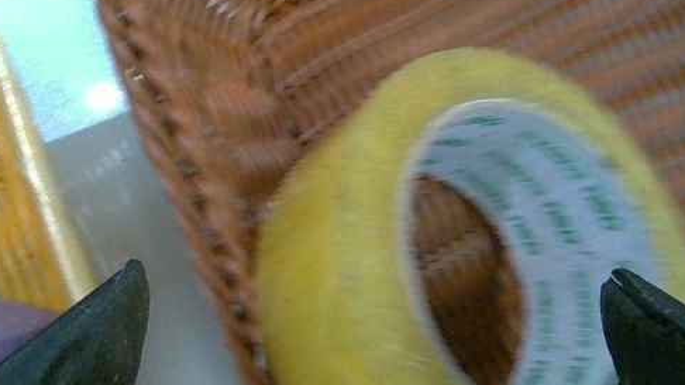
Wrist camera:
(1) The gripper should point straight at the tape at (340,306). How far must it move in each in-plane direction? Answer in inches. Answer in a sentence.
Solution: Before approaching the tape at (340,306), the arm must first move 0.1 inches to the left and 0.8 inches down.
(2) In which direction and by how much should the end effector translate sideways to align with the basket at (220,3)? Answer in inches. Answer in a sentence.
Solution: The left/right displacement of the basket at (220,3) relative to the tool tip is 1.8 inches to the left.
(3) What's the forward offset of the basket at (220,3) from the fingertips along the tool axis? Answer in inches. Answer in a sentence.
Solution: In the gripper's forward direction, the gap from the tips to the basket at (220,3) measures 5.5 inches.
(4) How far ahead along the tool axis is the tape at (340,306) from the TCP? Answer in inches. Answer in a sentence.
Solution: Looking down the gripper's axis, the fingertips are behind the tape at (340,306) by 0.6 inches.
